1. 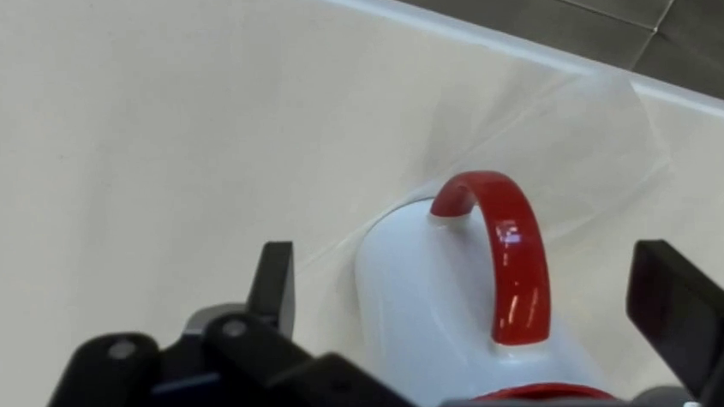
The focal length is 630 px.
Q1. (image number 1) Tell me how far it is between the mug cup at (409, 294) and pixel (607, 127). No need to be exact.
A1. 114 millimeters

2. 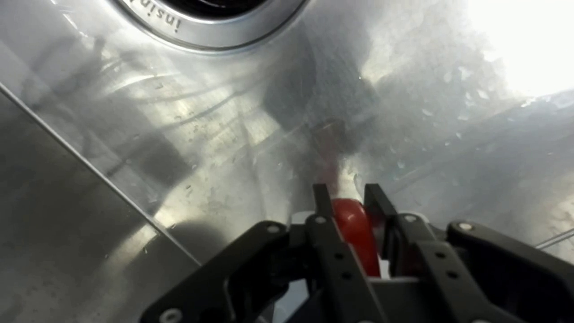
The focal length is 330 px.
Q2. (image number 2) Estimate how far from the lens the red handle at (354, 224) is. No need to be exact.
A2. 142 millimeters

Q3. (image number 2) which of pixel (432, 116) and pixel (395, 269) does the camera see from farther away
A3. Pixel (432, 116)

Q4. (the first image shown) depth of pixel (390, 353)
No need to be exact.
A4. 233 millimeters

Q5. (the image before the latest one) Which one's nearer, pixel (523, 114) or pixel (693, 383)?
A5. Pixel (693, 383)

